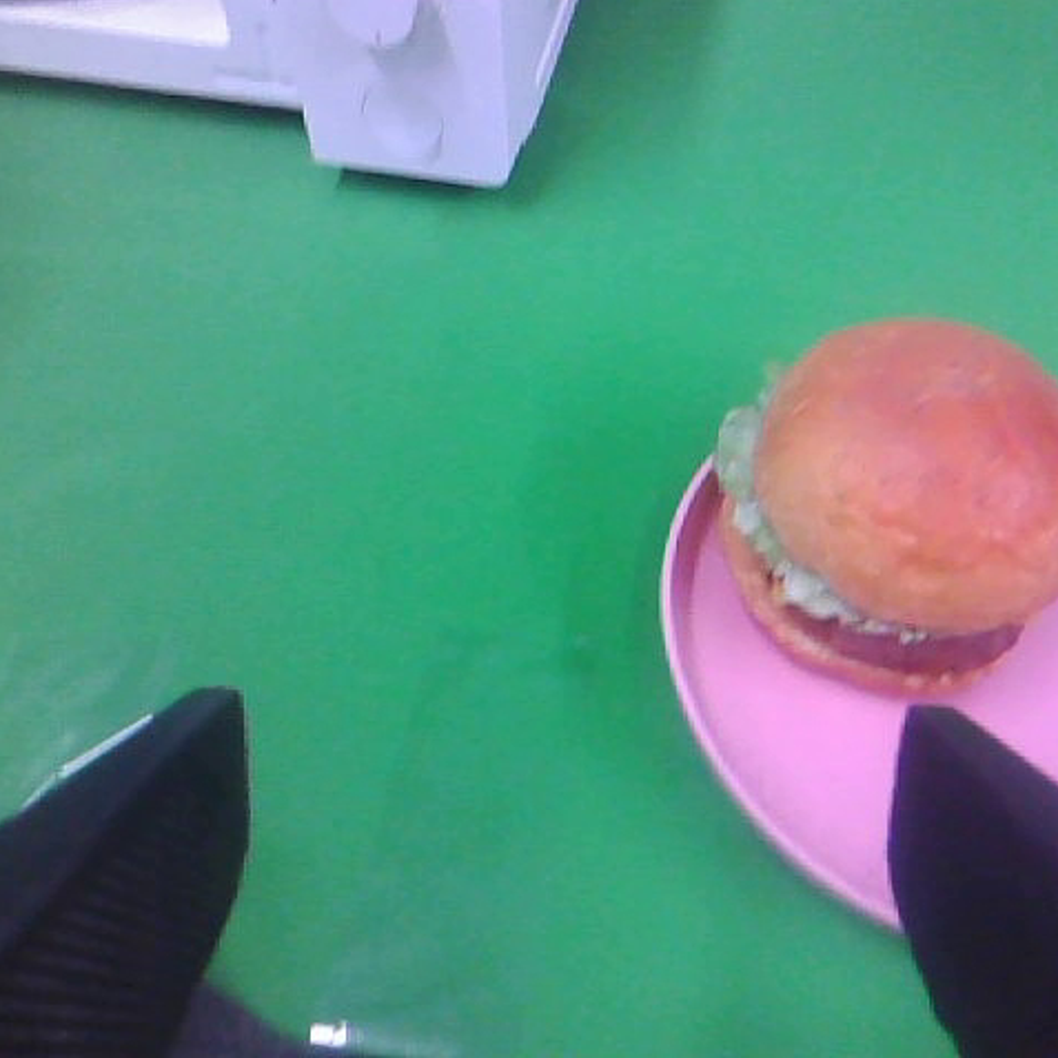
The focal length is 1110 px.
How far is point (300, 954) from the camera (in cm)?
31.9
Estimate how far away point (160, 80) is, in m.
0.484
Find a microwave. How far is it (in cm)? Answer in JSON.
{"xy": [407, 83], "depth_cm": 45.9}
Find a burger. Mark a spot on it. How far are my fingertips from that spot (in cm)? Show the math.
Where the fingertips would meet: pixel (584, 773), depth ≈ 12.0 cm
Burger: pixel (908, 480), depth ≈ 29.7 cm
Ahead = object depth − fingertip depth = 29.7 − 12.0 = 17.7 cm
Right of the fingertips ≈ 8.7 cm
Down from the fingertips ≈ -3.3 cm
Total distance = √(ahead² + right² + down²) = √(17.7² + 8.7² + (-3.3)²) = 20.0 cm
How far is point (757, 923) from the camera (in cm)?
32.2
